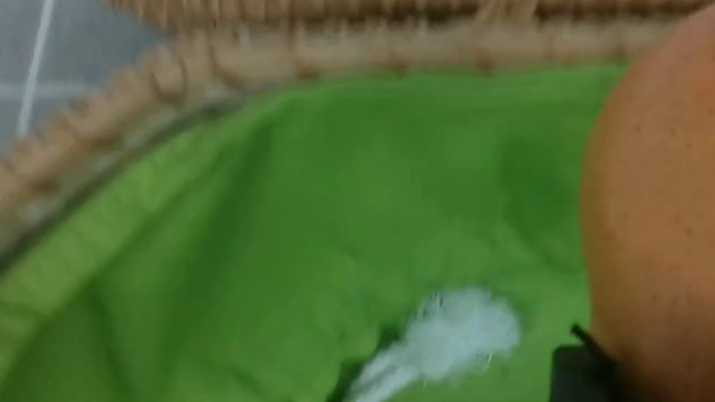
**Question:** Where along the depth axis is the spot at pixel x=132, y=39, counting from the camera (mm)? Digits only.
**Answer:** 339

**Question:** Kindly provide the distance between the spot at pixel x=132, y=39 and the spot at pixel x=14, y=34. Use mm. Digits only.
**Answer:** 37

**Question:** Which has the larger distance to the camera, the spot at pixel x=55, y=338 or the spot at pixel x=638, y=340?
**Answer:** spot at pixel x=55, y=338

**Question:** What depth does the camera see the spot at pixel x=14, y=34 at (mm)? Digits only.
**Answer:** 341

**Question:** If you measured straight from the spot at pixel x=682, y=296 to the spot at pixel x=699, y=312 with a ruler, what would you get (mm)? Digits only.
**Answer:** 2

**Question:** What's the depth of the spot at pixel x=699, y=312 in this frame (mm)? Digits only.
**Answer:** 93

